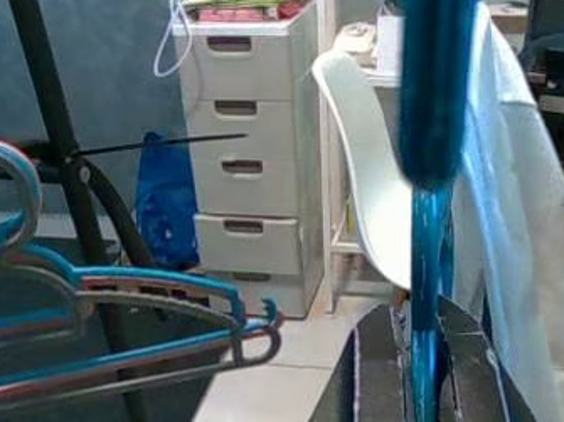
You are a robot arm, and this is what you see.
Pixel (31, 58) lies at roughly 0.639 meters from the camera.
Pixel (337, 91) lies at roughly 1.063 meters from the camera.
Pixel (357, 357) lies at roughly 0.083 meters from the camera.
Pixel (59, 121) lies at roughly 0.618 meters from the camera.
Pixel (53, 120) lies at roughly 0.616 meters from the camera.
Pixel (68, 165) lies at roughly 0.533 meters from the camera.
